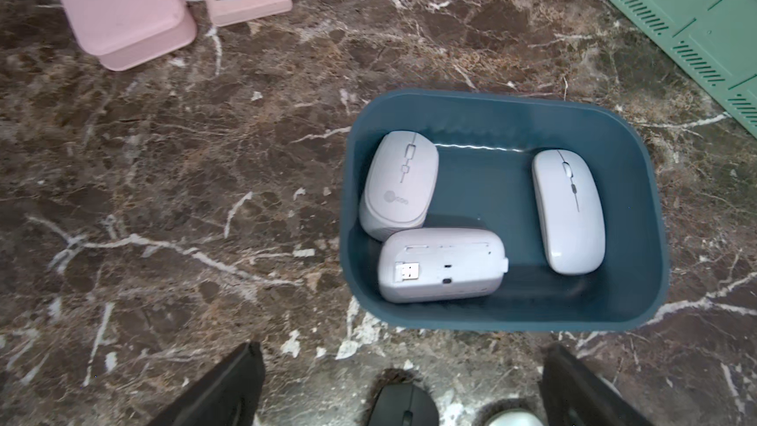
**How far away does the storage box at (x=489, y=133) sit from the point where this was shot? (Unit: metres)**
Approximately 0.281 metres

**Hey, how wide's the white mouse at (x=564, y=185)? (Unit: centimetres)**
Approximately 6.0 centimetres

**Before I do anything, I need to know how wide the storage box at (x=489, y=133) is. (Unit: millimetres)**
Approximately 167 millimetres

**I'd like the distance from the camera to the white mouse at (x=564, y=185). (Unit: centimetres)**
Approximately 27.0 centimetres

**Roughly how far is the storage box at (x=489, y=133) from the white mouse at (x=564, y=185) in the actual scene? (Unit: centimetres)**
Approximately 8.2 centimetres

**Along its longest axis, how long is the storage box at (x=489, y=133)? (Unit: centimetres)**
Approximately 24.4 centimetres

